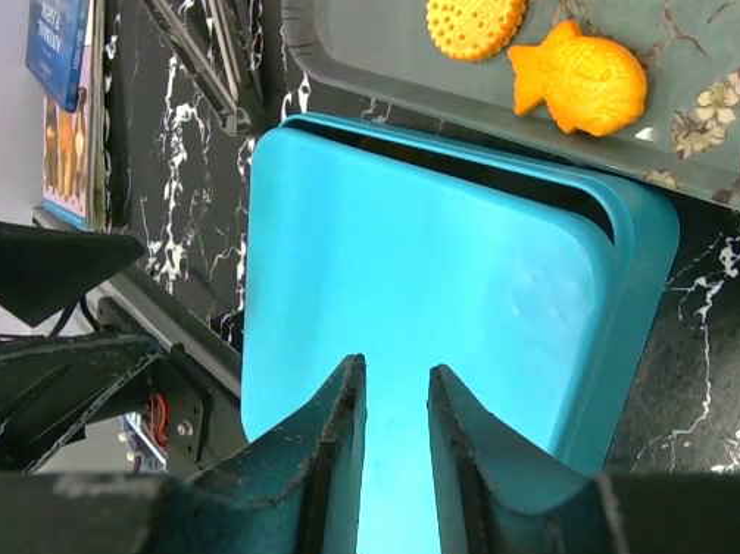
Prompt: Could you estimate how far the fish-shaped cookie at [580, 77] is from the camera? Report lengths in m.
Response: 0.215 m

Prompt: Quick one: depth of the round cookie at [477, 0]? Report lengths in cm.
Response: 24.8 cm

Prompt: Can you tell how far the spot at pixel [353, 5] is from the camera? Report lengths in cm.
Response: 31.6 cm

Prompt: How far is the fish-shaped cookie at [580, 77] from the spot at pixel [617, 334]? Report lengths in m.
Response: 0.098 m

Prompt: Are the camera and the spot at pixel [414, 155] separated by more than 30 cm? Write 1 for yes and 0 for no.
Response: 0

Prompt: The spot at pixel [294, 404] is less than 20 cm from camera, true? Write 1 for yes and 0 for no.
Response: 0

